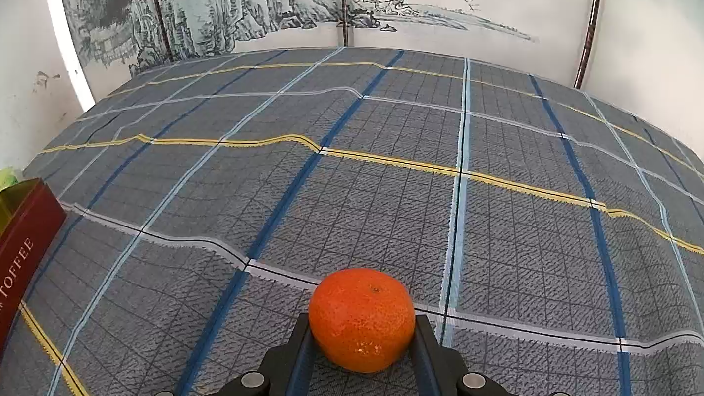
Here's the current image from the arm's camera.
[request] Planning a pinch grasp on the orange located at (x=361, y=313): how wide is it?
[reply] Approximately 3.8 cm
